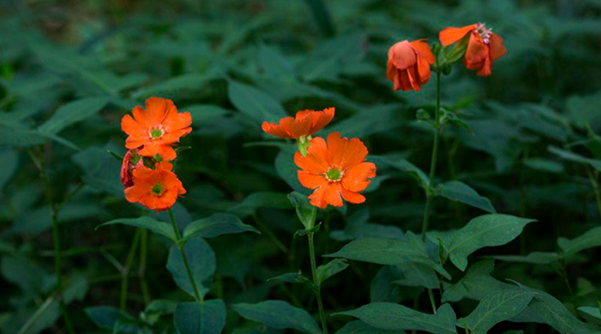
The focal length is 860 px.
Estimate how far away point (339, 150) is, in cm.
52.0
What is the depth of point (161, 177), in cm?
49.9
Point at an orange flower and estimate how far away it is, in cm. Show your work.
Location: (335, 170)
Endpoints: (296, 165), (375, 174)
Size in the image = sqrt((375 - 296)**2 + (174 - 165)**2) = 80 px
True size ~ 4.7 cm
Depth = focal length * true size / size in the image = 860 * 4.7 / 80 = 50.5 cm
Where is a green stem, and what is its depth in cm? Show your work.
Location: (432, 160)
Endpoints: (424, 241), (439, 72)
Size in the image = sqrt((439 - 424)**2 + (241 - 72)**2) = 170 px
True size ~ 11.2 cm
Depth = focal length * true size / size in the image = 860 * 11.2 / 170 = 56.7 cm
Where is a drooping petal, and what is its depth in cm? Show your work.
Location: (454, 34)
Endpoints: (439, 38), (475, 26)
Size in the image = sqrt((475 - 439)**2 + (38 - 26)**2) = 38 px
True size ~ 2.4 cm
Depth = focal length * true size / size in the image = 860 * 2.4 / 38 = 54.3 cm
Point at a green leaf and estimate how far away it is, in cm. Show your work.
Location: (389, 252)
Endpoints: (326, 254), (447, 272)
Size in the image = sqrt((447 - 326)**2 + (272 - 254)**2) = 122 px
True size ~ 7.4 cm
Depth = focal length * true size / size in the image = 860 * 7.4 / 122 = 52.2 cm
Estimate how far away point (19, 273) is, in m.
0.71
